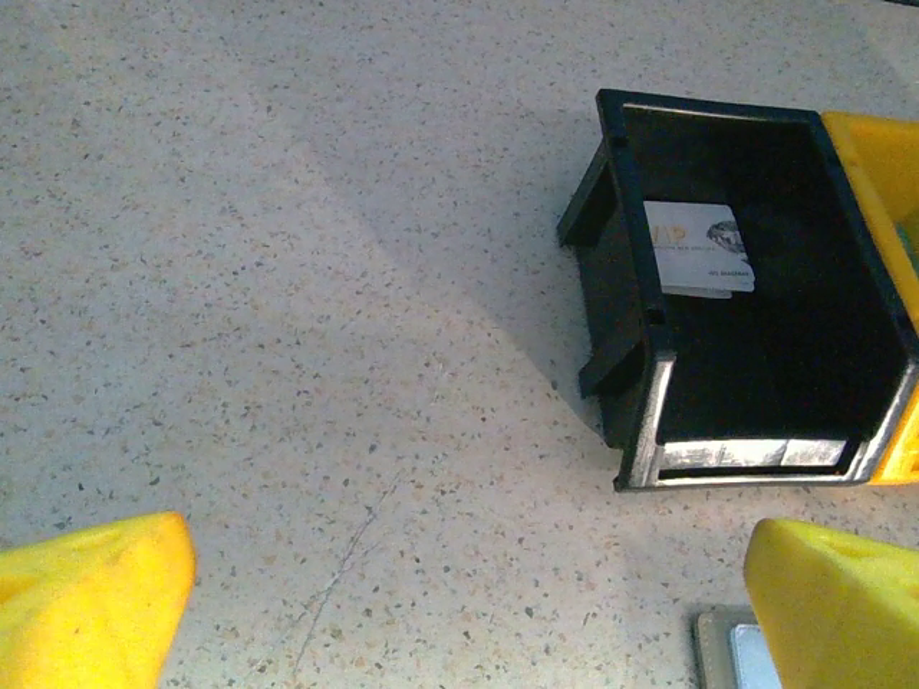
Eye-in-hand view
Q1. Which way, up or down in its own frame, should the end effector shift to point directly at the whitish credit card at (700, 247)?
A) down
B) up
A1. A)

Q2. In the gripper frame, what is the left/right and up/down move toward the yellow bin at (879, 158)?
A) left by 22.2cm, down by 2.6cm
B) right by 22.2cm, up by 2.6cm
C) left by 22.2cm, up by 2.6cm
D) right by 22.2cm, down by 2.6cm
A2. B)

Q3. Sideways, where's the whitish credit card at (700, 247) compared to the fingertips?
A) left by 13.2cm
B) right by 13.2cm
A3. B)

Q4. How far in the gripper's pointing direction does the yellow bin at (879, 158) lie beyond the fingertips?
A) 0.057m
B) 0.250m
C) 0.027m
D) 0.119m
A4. B)

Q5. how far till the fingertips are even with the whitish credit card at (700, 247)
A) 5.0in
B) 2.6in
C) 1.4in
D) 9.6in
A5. D)

